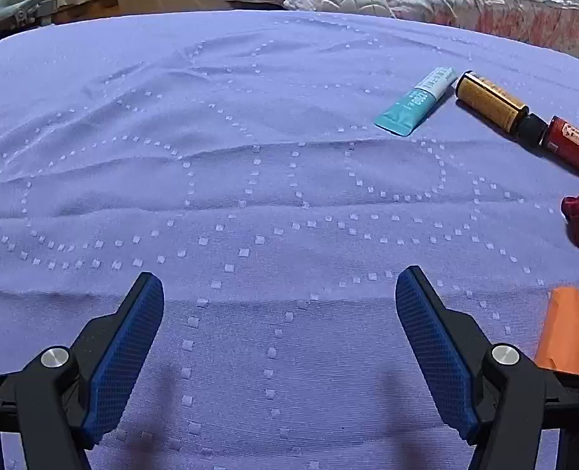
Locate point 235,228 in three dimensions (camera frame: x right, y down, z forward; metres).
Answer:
(-0.024, -0.003, 0.175)

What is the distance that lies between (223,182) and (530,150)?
0.198 metres

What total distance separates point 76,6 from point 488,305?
2.878 metres

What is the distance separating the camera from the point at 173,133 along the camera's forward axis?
8.54 inches

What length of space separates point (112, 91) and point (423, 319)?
256mm

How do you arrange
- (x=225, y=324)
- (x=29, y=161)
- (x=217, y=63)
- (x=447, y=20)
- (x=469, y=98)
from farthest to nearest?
(x=447, y=20) → (x=217, y=63) → (x=469, y=98) → (x=29, y=161) → (x=225, y=324)

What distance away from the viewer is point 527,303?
15.0 cm

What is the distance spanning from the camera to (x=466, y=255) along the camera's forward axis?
0.551 feet

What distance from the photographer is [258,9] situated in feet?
1.835

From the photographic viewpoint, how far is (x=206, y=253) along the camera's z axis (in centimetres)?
16.5

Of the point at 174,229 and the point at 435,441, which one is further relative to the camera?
the point at 174,229

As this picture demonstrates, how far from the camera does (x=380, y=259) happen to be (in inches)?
6.54

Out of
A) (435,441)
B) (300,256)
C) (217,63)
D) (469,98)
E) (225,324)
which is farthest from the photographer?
(217,63)

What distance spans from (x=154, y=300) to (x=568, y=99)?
36.0cm

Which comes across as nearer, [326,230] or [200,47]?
[326,230]

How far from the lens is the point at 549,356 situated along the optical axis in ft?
0.409

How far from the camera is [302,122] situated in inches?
8.93

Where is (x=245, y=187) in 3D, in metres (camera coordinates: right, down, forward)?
(-0.022, -0.024, 0.192)

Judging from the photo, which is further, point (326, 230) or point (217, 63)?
point (217, 63)

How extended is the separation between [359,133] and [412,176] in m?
0.043

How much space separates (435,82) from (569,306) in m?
0.181

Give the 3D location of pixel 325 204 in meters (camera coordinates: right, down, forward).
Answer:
(0.017, -0.014, 0.186)

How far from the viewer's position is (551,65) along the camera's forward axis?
1.036ft
